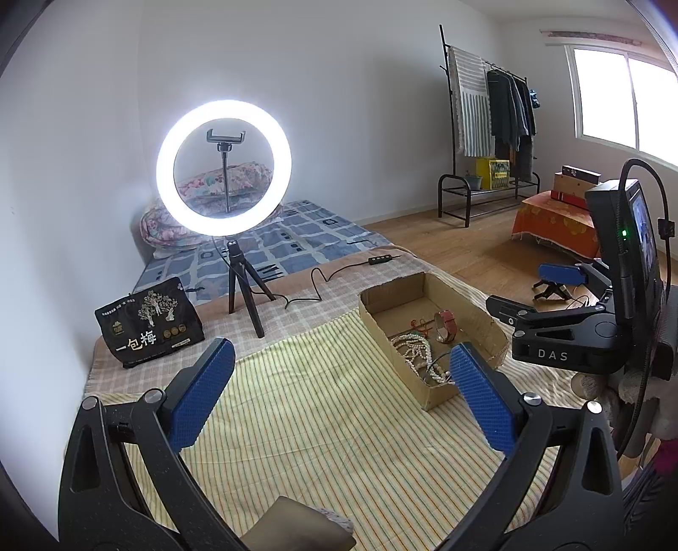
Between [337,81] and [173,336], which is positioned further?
[337,81]

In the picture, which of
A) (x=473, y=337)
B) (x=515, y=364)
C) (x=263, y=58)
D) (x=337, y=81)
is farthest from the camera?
(x=337, y=81)

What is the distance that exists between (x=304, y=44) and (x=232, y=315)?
181.2 centimetres

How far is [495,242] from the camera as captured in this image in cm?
155.9

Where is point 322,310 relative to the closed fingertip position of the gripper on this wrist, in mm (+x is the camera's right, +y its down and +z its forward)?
(-39, 61, 446)

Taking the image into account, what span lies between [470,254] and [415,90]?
4.744ft

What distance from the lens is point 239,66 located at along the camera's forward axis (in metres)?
1.225

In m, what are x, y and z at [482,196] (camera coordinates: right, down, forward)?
(1.413, -0.703, 2.264)

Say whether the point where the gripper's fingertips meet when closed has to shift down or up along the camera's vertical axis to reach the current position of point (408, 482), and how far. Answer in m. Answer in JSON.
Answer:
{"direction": "down", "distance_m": 0.225}

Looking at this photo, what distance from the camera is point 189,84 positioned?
44.73 inches

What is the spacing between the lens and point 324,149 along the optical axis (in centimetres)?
170.8

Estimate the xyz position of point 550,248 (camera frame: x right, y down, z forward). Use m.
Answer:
(1.447, -0.130, 1.363)

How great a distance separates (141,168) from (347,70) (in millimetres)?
1541

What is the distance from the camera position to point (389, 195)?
207.5cm

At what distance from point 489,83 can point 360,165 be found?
146.8cm

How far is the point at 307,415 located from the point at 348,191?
69.54 inches

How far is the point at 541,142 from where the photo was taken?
2.098 metres

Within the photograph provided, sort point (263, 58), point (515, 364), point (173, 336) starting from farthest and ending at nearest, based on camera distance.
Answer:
point (263, 58), point (173, 336), point (515, 364)

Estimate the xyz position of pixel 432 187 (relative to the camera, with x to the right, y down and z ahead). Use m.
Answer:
(0.843, -0.733, 2.219)

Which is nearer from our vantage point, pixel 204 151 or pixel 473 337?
pixel 473 337

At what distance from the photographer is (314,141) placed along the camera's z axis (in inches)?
65.11

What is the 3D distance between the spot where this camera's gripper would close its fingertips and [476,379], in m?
0.071

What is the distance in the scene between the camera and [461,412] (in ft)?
0.994

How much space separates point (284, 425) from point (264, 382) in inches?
3.77

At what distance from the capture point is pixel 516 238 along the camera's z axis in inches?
60.86

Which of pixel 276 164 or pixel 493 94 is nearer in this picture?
pixel 276 164

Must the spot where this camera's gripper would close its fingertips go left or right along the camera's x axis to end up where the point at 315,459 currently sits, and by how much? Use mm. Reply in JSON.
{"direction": "left", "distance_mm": 32}
